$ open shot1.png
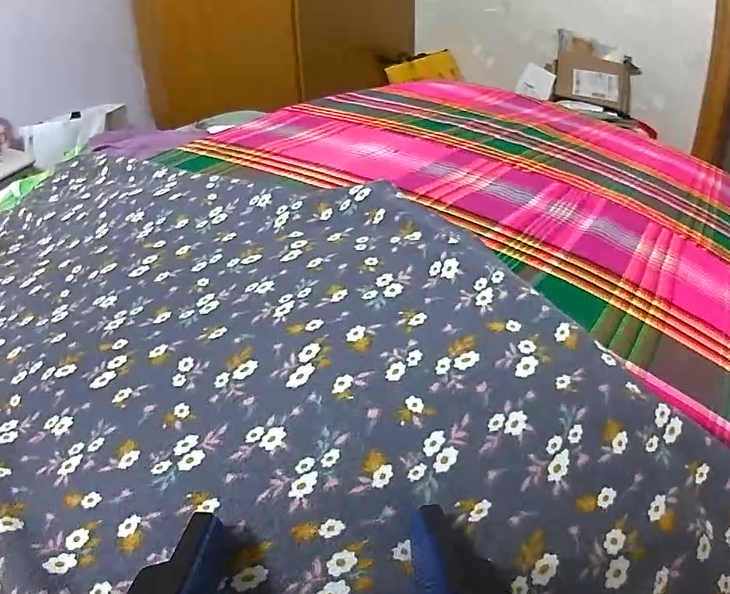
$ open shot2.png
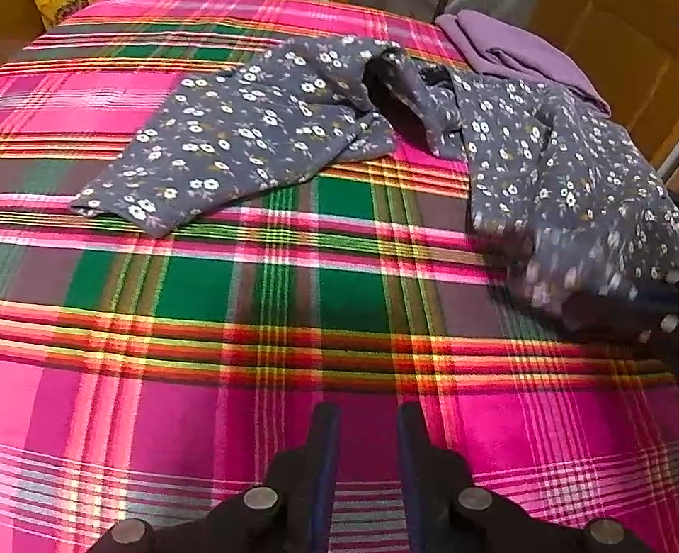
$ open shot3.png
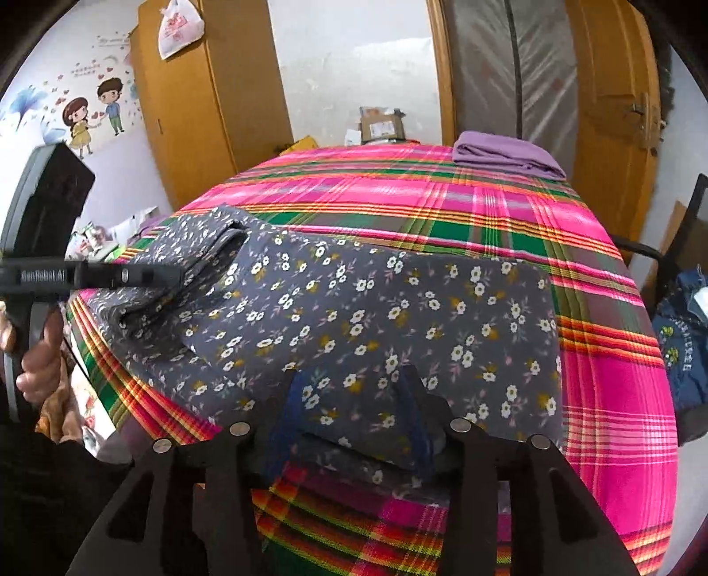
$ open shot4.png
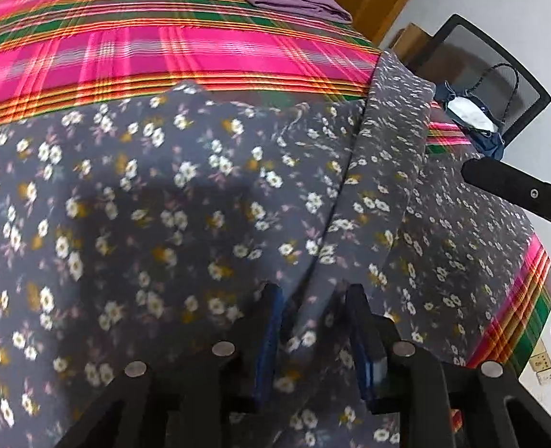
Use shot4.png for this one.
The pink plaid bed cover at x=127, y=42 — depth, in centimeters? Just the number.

21.3

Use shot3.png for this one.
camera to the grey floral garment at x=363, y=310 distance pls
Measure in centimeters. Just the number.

15.7

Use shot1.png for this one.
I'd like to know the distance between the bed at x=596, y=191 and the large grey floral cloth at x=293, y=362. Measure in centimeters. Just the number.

28.0

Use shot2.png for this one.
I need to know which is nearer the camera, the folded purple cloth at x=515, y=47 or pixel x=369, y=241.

pixel x=369, y=241

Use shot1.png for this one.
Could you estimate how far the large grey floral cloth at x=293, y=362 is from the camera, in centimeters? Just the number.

16.2

